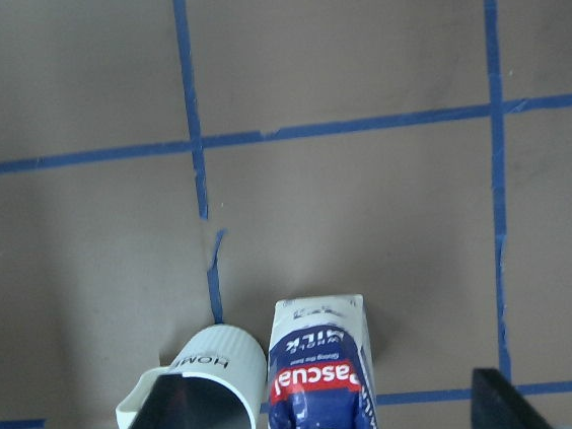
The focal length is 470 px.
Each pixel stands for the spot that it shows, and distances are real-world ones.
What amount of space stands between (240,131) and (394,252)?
16.3 cm

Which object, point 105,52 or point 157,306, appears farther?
point 157,306

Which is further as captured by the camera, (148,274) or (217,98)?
(148,274)

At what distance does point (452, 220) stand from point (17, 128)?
1.232 ft

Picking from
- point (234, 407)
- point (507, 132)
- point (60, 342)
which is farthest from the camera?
point (60, 342)

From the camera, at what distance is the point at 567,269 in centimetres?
38.7

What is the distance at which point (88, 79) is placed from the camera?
392mm

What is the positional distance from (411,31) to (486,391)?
0.306 meters

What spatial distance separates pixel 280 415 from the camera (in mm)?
246

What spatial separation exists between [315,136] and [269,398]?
211mm

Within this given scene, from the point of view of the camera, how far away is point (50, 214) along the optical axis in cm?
41.3

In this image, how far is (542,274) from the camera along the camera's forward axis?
38.9cm

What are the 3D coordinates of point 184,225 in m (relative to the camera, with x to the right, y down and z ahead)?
(-0.087, 0.010, 0.406)

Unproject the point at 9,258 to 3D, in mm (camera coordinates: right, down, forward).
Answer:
(-247, 39, 423)

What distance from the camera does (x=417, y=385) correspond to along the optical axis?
0.413 meters

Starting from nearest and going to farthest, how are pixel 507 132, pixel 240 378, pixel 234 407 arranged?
pixel 240 378 → pixel 507 132 → pixel 234 407

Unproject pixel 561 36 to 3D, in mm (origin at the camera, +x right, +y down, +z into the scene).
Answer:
(213, -138, 360)

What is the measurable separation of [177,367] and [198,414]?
0.080 meters

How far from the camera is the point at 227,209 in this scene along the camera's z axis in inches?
15.79

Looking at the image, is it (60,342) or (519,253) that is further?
(60,342)

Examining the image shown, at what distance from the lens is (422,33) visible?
0.367 meters

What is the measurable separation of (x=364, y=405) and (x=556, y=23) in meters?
0.318

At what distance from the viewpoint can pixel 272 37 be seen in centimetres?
37.6
